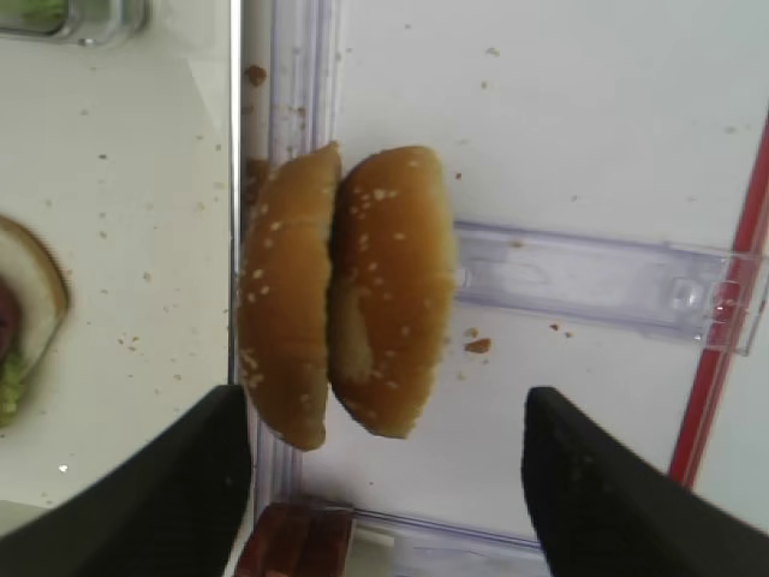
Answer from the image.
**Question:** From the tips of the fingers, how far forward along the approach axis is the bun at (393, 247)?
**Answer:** Approximately 4.3 centimeters.

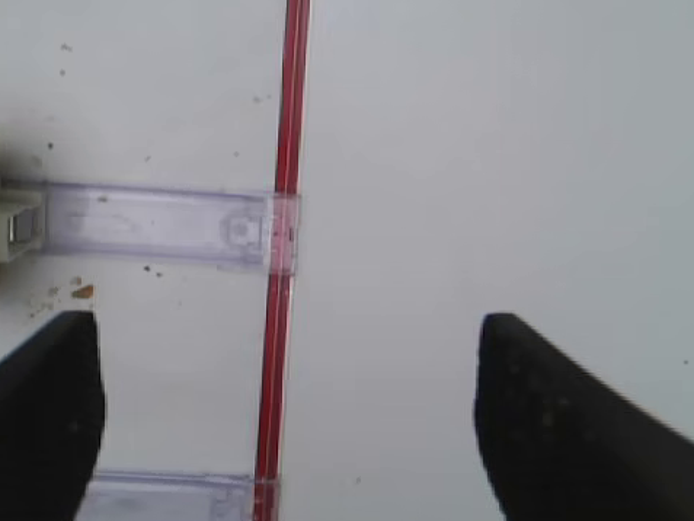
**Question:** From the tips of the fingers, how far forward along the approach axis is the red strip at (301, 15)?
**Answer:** Approximately 22.1 centimeters.

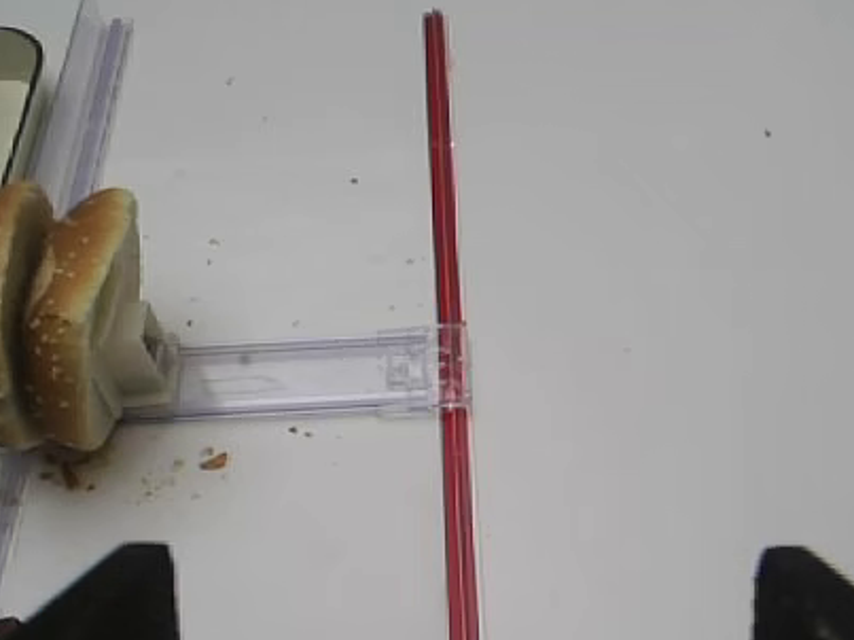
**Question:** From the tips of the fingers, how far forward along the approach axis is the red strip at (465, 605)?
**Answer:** Approximately 19.6 centimeters.

